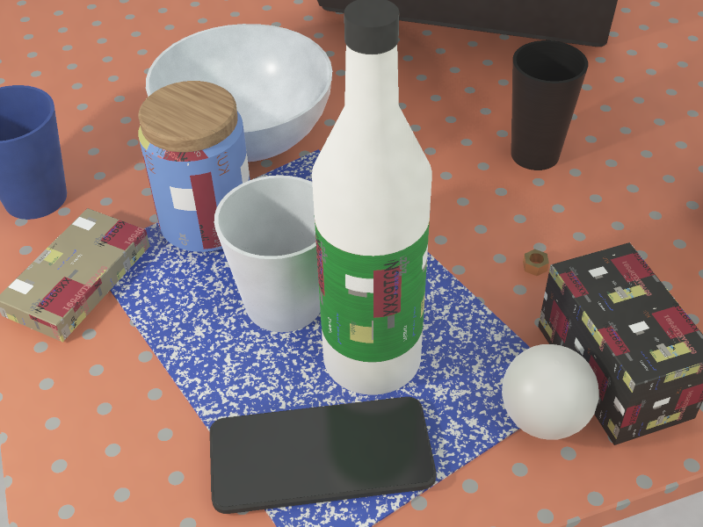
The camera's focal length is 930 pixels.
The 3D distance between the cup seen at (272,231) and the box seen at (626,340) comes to 0.287 m.
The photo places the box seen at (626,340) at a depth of 0.638 m.
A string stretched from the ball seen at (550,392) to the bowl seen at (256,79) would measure 0.481 m.
